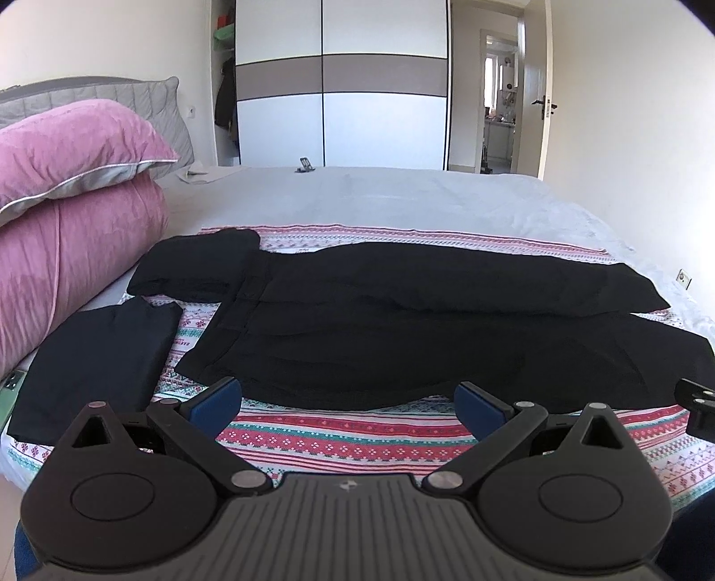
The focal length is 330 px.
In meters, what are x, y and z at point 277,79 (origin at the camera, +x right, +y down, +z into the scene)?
(-0.529, -1.649, 1.976)

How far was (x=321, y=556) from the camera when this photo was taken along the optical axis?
4.4 cm

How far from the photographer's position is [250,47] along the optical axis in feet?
6.095

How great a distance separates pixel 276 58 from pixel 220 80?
0.473 metres

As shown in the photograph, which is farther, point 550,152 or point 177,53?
point 550,152

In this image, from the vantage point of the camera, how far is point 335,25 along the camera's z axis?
5.716ft

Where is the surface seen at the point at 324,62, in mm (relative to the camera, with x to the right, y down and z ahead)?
(-184, -1717, 1891)

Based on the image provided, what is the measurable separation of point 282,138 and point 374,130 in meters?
0.669

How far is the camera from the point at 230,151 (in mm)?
2289

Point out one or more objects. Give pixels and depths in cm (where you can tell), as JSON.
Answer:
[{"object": "grey bedspread", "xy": [380, 197]}, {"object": "wardrobe", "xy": [340, 85], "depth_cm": 196.7}, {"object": "folded dark garment", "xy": [98, 358]}, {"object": "striped patterned cloth", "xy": [349, 434]}]

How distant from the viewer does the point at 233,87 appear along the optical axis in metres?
2.076

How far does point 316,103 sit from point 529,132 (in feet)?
5.539

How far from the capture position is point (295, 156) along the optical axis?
7.337ft

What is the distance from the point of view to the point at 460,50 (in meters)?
2.095

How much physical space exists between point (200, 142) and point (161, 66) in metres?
0.692

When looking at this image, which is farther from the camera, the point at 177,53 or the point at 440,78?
the point at 440,78

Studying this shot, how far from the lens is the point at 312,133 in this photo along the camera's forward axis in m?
2.153
